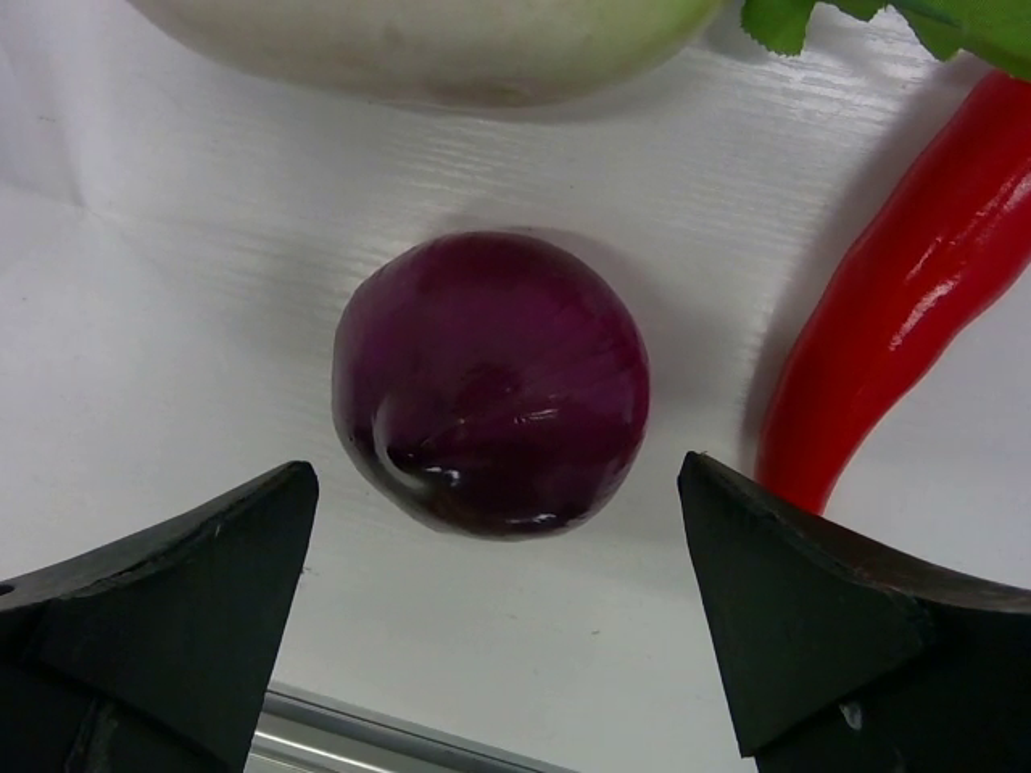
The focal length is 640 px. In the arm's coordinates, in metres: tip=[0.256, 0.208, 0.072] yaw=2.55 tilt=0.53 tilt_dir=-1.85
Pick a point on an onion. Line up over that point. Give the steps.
Onion: at (492, 384)
Going straight down, the gripper lands at: (496, 473)
Offset right in the image ≈ 0.003 m
Offset up in the image ≈ 0.026 m
Image right, in the arm's axes = (cos(yaw), sin(yaw)) = (cos(2.55), sin(2.55)) = (-0.830, 0.558)
Image up, in the arm's axes = (-sin(yaw), cos(yaw)) = (-0.558, -0.830)
Move = offset right · image right + offset up · image up = 0.003 · (-0.830, 0.558) + 0.026 · (-0.558, -0.830) = (-0.017, -0.020) m
Goal = tip + move = (0.256, 0.208) + (-0.017, -0.020) = (0.239, 0.188) m
Distance to move = √((-0.017)² + (-0.020)²) = 0.026 m
Lined up before moving (within 0.02 m)? 0.026 ≥ 0.02, so no
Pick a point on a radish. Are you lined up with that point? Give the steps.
Radish: at (434, 41)
Going straight down, the gripper lands at: (496, 473)
Offset right in the image ≈ -0.006 m
Offset up in the image ≈ 0.088 m
Image right, in the arm's axes = (cos(yaw), sin(yaw)) = (cos(2.55), sin(2.55)) = (-0.830, 0.558)
Image up, in the arm's axes = (-sin(yaw), cos(yaw)) = (-0.558, -0.830)
Move = offset right · image right + offset up · image up = -0.006 · (-0.830, 0.558) + 0.088 · (-0.558, -0.830) = (-0.044, -0.076) m
Goal = tip + move = (0.256, 0.208) + (-0.044, -0.076) = (0.212, 0.132) m
Distance to move = √((-0.044)² + (-0.076)²) = 0.088 m
Lined up (within 0.02 m)? 0.088 ≥ 0.02, so no
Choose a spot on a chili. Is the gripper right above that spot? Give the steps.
Chili: at (893, 345)
Going straight down, the gripper lands at: (496, 473)
Offset right in the image ≈ 0.088 m
Offset up in the image ≈ 0.028 m
Image right, in the arm's axes = (cos(yaw), sin(yaw)) = (cos(2.55), sin(2.55)) = (-0.830, 0.558)
Image up, in the arm's axes = (-sin(yaw), cos(yaw)) = (-0.558, -0.830)
Move = offset right · image right + offset up · image up = 0.088 · (-0.830, 0.558) + 0.028 · (-0.558, -0.830) = (-0.089, 0.026) m
Goal = tip + move = (0.256, 0.208) + (-0.089, 0.026) = (0.167, 0.234) m
Distance to move = √((-0.089)² + 0.026²) = 0.093 m
Lined up (within 0.02 m)? 0.093 ≥ 0.02, so no
